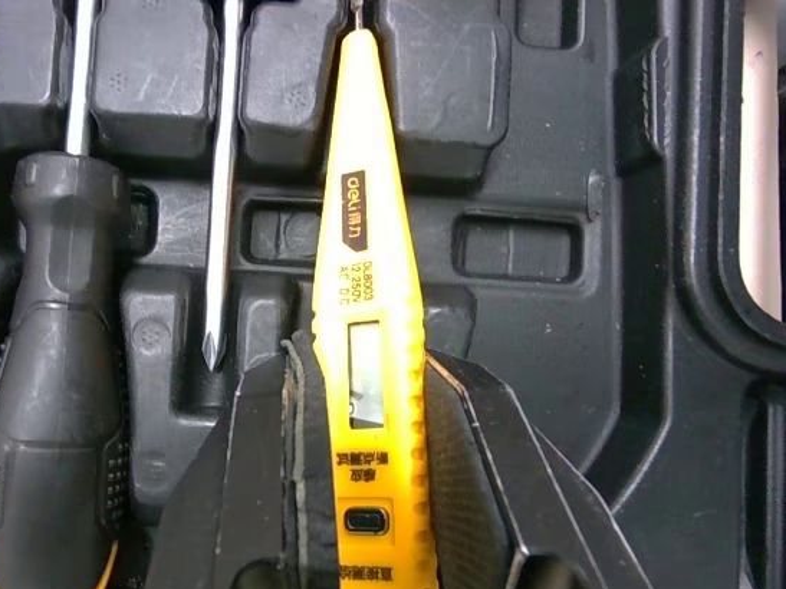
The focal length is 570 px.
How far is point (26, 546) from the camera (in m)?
0.093
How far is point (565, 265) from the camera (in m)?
0.118
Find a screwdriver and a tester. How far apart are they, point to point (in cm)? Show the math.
Screwdriver: pixel (52, 415), depth: about 9.7 cm
Tester: pixel (359, 216), depth: about 9.7 cm
Offset in the image plane: about 6.3 cm
Depth offset = 9.7 - 9.7 = 0.0 cm
Total distance = sqrt(offset in the image plane^2 + depth offset^2) = sqrt(6.3^2 + 0.0^2) = 6.3 cm
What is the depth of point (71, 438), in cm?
9.7
